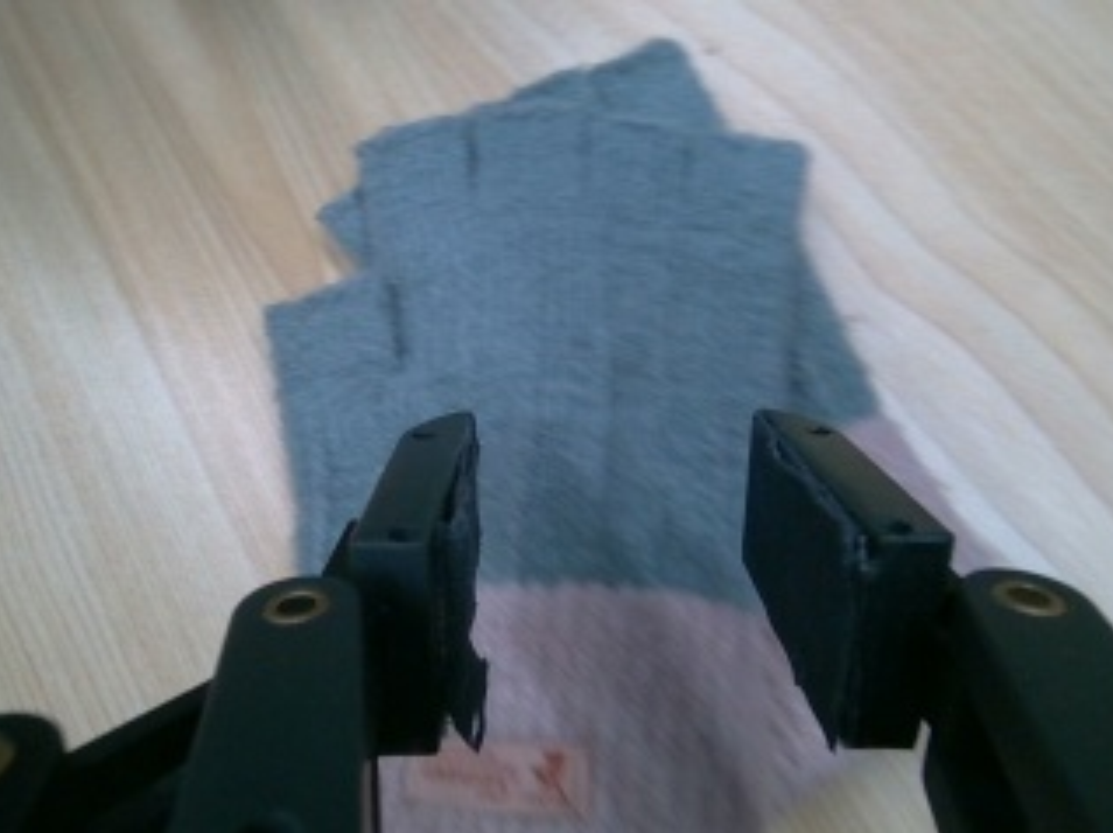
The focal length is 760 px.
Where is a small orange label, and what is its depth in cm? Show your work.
Position in the image: (516, 778)
Edges: (407, 778), (589, 778)
Apparent span = 589 − 407 = 182 px
Actual span ≈ 3.5 cm
Distance from the camera = focal length × actual span ÷ apparent span = 760 × 3.5 ÷ 182 = 14.6 cm
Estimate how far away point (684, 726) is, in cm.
14.5
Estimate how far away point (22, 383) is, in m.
0.174
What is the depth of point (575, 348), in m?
0.162
